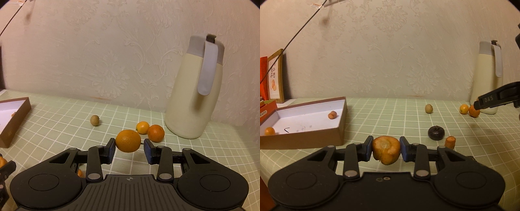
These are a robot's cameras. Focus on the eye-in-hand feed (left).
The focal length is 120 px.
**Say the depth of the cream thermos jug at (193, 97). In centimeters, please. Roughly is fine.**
The camera is 25 cm from the cream thermos jug at (193, 97).

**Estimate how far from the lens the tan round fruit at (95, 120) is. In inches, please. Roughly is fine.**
The tan round fruit at (95, 120) sits about 12 in away.

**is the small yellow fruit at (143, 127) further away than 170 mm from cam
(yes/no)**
yes

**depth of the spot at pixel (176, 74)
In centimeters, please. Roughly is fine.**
The camera is 36 cm from the spot at pixel (176, 74).

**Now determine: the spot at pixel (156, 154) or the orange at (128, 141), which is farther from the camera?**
Farther: the orange at (128, 141)

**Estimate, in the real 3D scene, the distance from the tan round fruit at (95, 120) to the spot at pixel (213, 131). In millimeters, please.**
Estimated: 382 mm.

